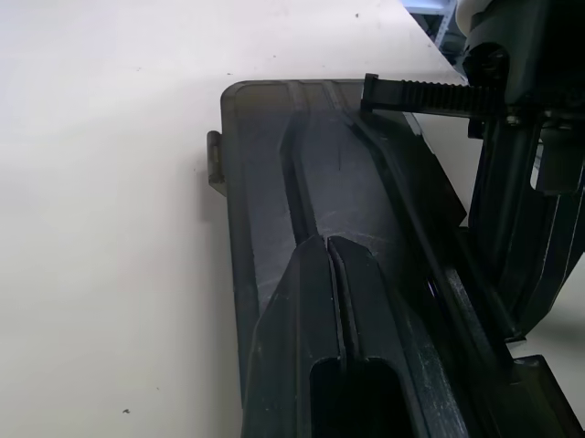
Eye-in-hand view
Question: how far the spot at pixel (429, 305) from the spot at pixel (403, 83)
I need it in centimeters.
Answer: 7.3

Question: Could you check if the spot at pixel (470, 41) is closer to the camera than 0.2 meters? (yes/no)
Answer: yes

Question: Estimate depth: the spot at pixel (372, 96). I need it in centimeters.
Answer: 12.7

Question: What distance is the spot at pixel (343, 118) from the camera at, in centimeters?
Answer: 13.5

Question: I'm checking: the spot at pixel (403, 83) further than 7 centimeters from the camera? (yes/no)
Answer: yes

